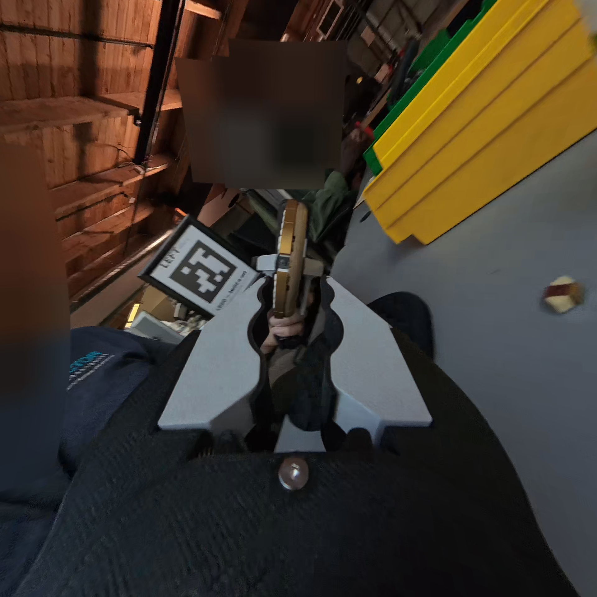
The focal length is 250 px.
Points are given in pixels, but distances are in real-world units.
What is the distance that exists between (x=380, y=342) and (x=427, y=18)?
6802 millimetres

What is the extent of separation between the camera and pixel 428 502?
0.151 feet

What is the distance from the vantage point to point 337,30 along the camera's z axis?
4834 mm

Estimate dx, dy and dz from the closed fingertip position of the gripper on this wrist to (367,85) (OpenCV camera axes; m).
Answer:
(1.278, -3.924, 4.488)

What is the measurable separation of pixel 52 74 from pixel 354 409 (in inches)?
164.87

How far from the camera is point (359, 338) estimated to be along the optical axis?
89 millimetres

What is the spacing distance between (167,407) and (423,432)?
0.066 m

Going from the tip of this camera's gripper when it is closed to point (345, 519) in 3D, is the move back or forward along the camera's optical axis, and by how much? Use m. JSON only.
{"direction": "back", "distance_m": 0.109}

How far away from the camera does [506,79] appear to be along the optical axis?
7.24 inches

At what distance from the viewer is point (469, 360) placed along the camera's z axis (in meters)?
0.167

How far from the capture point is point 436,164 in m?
0.231

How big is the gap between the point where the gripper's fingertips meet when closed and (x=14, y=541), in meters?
0.324

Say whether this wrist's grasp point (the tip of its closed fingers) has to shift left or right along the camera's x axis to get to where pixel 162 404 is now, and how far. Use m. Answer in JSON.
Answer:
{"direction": "left", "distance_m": 0.035}

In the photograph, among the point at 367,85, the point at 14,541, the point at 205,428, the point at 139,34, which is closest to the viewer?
the point at 205,428

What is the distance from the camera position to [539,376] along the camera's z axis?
0.131m

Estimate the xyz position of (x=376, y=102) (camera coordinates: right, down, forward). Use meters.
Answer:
(0.427, -1.072, 1.369)

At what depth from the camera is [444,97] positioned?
34.3 cm

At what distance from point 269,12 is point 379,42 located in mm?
2301

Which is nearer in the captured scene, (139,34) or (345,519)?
(345,519)

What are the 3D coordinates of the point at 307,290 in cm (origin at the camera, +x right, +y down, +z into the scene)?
(0.9, -0.8, 25.0)

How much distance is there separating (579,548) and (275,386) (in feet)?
1.456

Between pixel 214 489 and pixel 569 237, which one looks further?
pixel 569 237

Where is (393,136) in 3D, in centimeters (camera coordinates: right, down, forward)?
(14.7, -25.2, 39.0)

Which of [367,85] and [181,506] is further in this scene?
[367,85]

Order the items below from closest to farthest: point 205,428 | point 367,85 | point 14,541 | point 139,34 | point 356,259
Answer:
point 205,428 → point 14,541 → point 356,259 → point 139,34 → point 367,85

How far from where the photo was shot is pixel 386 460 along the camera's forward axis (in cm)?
5.2

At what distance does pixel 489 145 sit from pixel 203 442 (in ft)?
0.962
